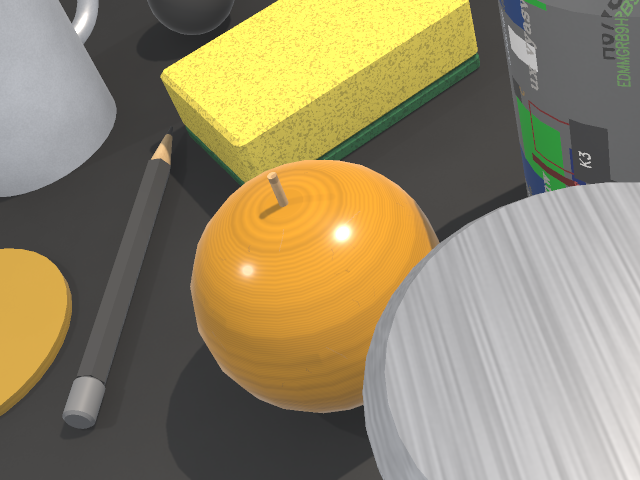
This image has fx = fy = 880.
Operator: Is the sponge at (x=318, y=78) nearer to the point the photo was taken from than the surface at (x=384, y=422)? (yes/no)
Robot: no
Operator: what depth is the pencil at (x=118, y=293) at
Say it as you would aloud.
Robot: thirty-one centimetres
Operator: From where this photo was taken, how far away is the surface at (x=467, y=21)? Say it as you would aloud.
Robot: thirty-four centimetres
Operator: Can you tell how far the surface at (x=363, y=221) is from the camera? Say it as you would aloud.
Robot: twenty-three centimetres
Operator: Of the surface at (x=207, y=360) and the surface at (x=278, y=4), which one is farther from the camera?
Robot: the surface at (x=278, y=4)
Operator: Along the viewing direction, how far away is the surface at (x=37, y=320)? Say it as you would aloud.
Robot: thirty-two centimetres
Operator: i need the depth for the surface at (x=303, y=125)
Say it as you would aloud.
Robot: thirty-two centimetres
